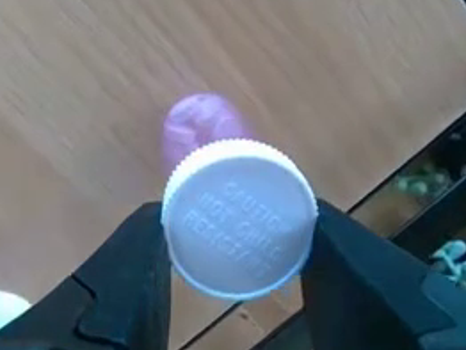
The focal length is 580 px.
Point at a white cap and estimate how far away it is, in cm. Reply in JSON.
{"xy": [239, 203], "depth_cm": 9.6}
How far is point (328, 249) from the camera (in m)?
0.085
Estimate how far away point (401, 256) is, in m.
0.081
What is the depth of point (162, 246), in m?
0.088
